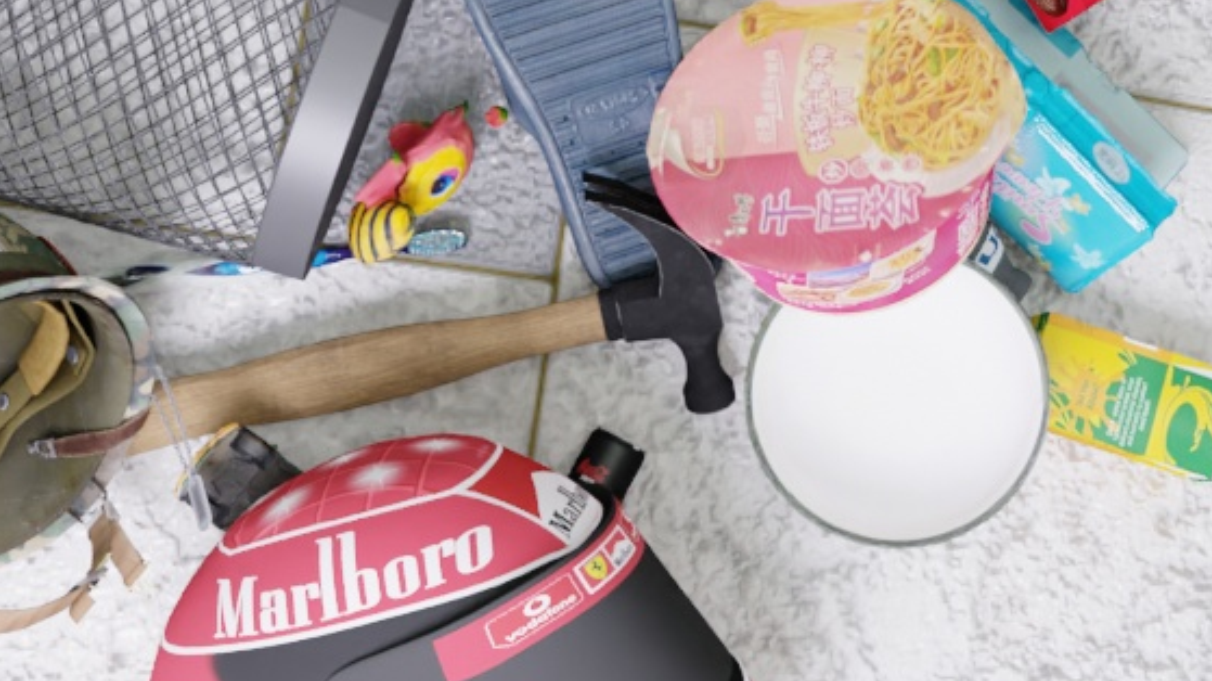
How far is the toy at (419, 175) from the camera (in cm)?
100.0
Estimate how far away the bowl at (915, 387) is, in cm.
102.5
